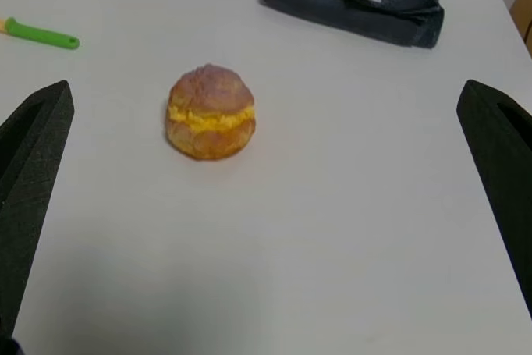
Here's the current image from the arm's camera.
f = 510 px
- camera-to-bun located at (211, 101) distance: 392mm
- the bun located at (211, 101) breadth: 69mm
